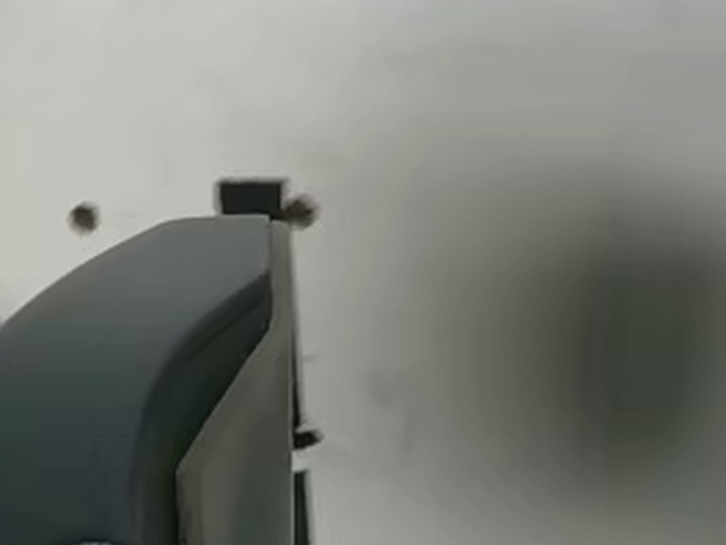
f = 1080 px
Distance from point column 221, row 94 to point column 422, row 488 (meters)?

Just about 0.134 m.

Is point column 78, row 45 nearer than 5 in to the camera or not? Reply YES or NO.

NO

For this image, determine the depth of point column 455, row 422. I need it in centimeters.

Somewhere near 32.2 cm.

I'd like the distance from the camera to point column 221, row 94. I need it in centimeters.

Its depth is about 29.1 cm.

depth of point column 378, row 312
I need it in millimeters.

Roughly 311 mm from the viewpoint.

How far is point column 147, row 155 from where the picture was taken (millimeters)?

Roughly 299 mm from the viewpoint.

